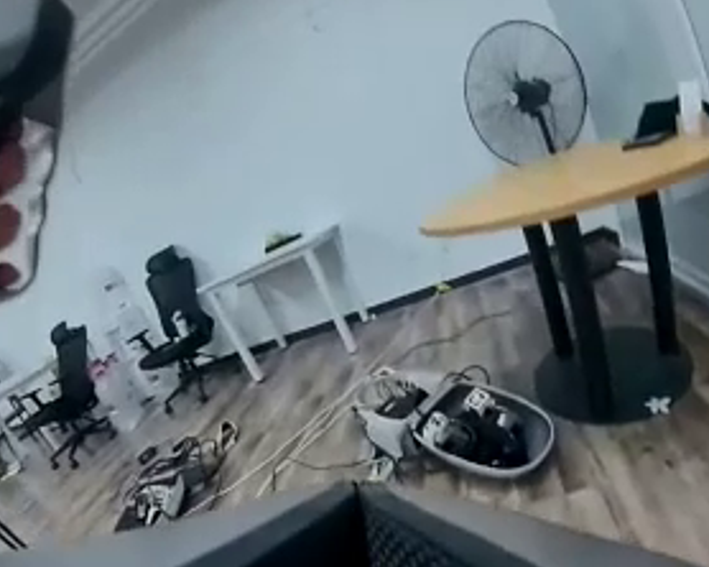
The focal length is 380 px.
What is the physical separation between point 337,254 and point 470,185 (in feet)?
3.364

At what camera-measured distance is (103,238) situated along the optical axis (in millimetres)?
3113

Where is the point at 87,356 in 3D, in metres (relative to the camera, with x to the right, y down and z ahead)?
(-2.350, 0.622, 2.984)

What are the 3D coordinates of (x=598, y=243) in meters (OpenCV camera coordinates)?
(1.606, -0.272, 2.277)

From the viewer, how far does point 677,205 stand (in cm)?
135.5

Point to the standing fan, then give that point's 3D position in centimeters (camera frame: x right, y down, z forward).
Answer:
(524, 95), at (89.5, -100.7, 184.0)

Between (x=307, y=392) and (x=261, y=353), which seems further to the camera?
(x=261, y=353)

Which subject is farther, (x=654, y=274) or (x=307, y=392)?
(x=307, y=392)

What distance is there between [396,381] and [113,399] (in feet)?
7.822

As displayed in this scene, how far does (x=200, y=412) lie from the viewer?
93.04 inches

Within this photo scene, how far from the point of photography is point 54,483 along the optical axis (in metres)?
2.129

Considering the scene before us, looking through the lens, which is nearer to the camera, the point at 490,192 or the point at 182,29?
the point at 490,192

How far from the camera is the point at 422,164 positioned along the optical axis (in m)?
2.439

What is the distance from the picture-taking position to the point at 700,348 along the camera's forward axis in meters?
1.050

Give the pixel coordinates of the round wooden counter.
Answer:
(582, 177)

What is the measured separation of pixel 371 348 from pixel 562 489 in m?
1.513

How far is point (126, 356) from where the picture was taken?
2.930 m

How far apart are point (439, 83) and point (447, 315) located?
146.1cm

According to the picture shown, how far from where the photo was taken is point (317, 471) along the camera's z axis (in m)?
1.369
